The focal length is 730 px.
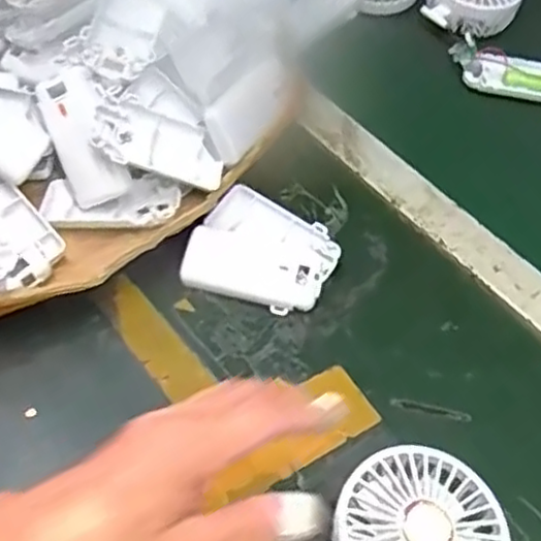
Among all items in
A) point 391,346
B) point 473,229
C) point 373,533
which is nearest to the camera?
point 373,533

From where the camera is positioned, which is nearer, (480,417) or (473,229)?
(480,417)

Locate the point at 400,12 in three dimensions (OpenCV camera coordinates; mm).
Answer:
(126, -251, 698)

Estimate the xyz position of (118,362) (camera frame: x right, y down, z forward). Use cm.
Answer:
(-9.6, 5.7, 46.0)

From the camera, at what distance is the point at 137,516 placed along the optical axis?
0.29 m

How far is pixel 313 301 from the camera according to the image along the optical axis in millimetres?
495

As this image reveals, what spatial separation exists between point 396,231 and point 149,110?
20.2cm

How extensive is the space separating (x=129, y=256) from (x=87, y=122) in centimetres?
9.5

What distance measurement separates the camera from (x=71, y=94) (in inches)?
19.11

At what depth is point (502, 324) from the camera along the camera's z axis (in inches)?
20.13

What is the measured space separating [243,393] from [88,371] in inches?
6.32

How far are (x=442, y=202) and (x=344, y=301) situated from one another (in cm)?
12.1

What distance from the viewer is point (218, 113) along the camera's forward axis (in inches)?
20.22

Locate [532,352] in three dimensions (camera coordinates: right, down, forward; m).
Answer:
(0.176, 0.055, 0.501)

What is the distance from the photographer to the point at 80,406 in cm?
44.3

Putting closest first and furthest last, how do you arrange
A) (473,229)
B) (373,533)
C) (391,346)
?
1. (373,533)
2. (391,346)
3. (473,229)

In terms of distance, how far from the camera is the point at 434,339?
0.50 meters

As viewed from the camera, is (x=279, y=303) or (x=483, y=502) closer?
(x=483, y=502)

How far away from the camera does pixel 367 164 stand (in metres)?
0.58

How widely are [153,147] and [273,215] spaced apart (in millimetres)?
99

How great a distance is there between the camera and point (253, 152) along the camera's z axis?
0.52 metres

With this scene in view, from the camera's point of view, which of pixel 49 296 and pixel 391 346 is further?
pixel 391 346

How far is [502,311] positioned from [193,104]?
26.1cm
